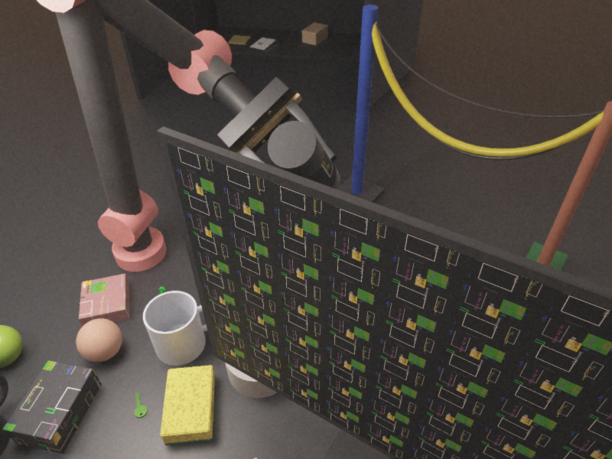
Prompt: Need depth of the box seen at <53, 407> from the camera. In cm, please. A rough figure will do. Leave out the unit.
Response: 69

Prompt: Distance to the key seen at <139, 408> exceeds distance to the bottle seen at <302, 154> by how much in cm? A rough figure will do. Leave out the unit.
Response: 15

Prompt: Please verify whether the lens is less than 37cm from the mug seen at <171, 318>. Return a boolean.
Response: false

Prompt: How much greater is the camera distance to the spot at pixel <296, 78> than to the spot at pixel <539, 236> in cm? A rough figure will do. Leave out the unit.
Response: 51

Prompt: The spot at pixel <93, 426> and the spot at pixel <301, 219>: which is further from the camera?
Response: spot at pixel <93, 426>

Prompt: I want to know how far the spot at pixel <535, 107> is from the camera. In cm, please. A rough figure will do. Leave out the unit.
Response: 135

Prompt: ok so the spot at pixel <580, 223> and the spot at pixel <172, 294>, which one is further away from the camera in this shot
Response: spot at pixel <580, 223>

